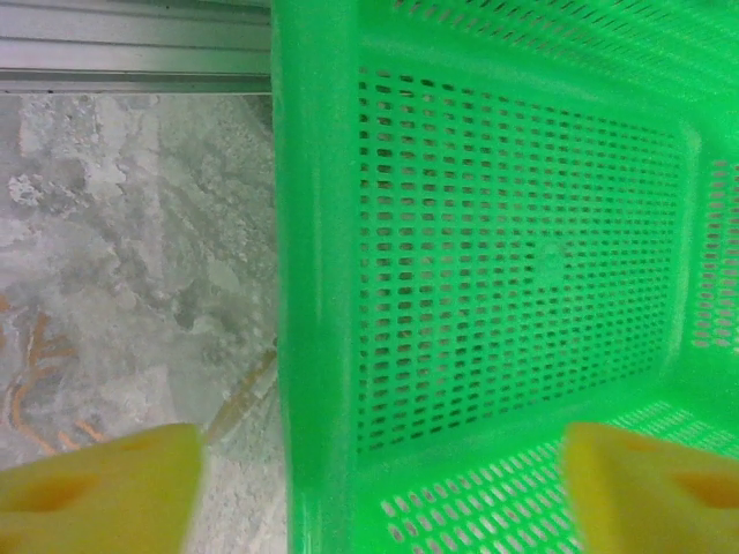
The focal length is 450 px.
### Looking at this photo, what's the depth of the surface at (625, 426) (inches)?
10.8

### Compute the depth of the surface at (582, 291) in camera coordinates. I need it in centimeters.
27.7

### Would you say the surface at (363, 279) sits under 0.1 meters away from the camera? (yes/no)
No.

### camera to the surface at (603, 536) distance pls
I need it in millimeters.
79

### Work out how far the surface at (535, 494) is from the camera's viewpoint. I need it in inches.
8.2

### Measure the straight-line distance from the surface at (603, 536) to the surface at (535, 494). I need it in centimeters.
14.5

